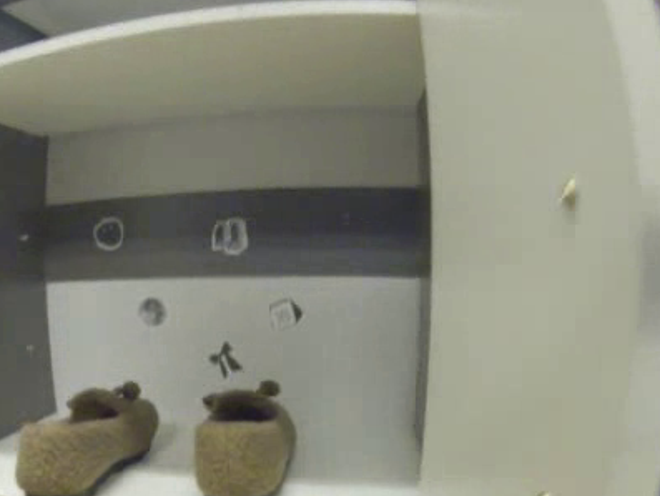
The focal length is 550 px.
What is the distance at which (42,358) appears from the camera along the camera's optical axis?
0.64 meters

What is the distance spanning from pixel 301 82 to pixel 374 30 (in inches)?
6.05

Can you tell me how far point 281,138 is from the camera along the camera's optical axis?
2.147ft

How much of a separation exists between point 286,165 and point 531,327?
1.694ft

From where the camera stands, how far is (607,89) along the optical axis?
115 millimetres

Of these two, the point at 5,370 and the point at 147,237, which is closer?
the point at 5,370

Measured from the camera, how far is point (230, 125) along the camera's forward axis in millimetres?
662

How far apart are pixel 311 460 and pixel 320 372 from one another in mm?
148

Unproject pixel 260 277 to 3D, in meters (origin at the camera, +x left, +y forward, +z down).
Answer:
(0.084, 0.643, 0.039)

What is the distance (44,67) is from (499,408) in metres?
0.50

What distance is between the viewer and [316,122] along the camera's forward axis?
0.65 meters

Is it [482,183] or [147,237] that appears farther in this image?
[147,237]

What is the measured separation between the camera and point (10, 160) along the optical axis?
0.60 m

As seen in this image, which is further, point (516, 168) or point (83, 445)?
point (83, 445)

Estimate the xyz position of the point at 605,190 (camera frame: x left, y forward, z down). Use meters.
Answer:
(-0.068, 0.121, -0.020)

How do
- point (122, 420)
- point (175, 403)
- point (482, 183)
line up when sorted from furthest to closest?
point (175, 403)
point (122, 420)
point (482, 183)

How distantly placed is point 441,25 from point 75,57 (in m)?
0.32

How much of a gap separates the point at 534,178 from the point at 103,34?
393mm

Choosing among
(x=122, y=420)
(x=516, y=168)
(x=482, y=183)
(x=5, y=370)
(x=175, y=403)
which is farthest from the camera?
(x=175, y=403)

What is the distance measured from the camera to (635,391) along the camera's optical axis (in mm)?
101

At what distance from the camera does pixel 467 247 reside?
0.855 ft

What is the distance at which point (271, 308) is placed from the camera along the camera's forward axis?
2.093ft

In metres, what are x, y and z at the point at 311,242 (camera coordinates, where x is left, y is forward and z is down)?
(0.021, 0.639, -0.008)
